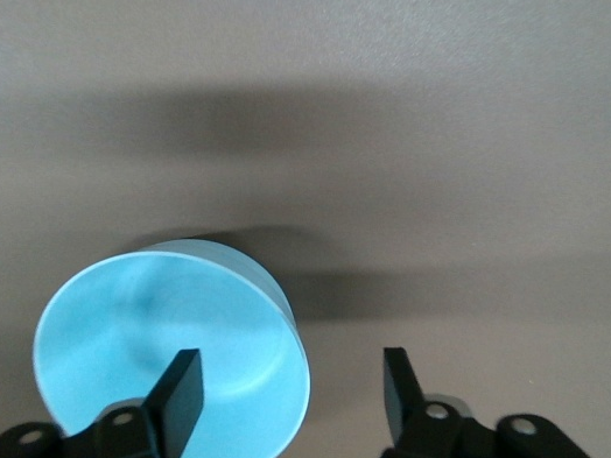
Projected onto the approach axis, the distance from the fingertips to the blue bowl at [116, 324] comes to 7.1 centimeters.
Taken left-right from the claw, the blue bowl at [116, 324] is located 9.6 centimeters to the left.
